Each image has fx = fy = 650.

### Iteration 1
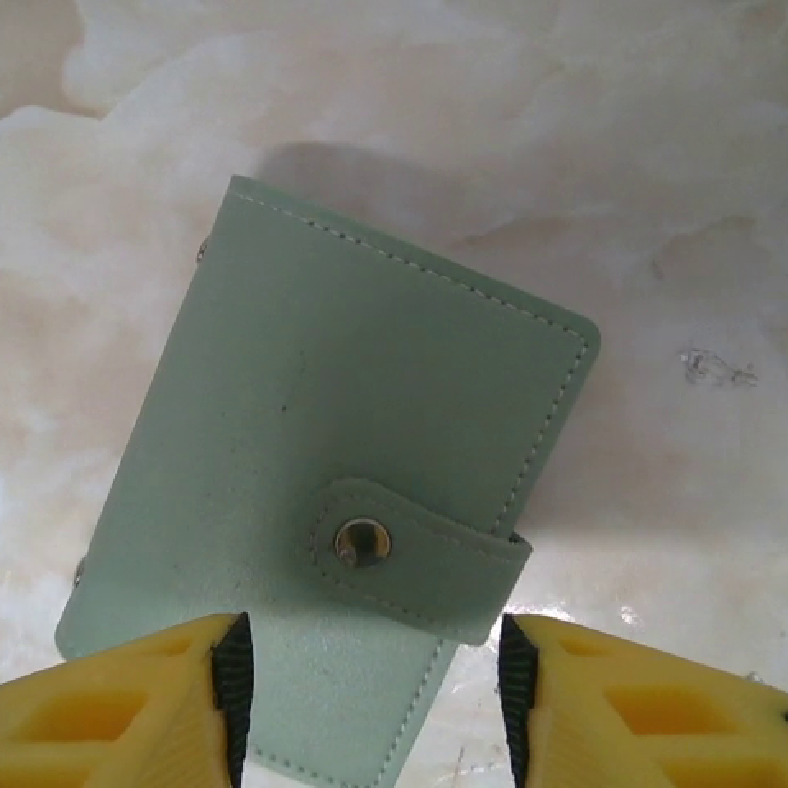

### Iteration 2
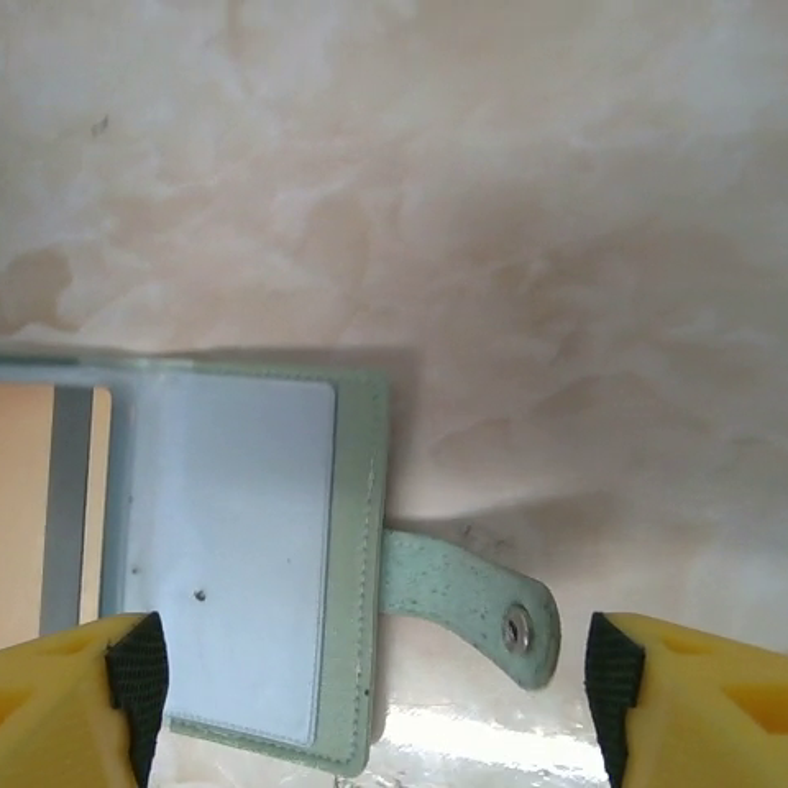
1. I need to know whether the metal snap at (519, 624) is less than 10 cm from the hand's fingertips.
Yes
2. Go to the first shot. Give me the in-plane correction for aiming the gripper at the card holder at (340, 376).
Left: 0.6 cm, then up: 2.6 cm
